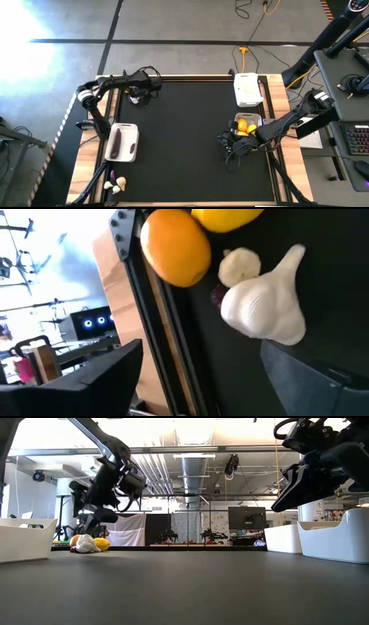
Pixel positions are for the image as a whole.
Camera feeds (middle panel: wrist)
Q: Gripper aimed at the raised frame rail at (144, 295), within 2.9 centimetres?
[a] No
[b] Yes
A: a
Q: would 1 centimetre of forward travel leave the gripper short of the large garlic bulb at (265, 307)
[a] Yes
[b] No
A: a
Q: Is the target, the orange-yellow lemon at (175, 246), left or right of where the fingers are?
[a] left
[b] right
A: a
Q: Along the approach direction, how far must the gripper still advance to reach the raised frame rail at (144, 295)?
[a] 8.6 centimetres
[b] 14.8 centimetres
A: b
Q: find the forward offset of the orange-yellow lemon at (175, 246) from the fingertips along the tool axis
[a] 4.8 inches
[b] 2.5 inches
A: b
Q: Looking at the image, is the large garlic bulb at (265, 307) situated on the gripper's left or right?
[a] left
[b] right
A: b
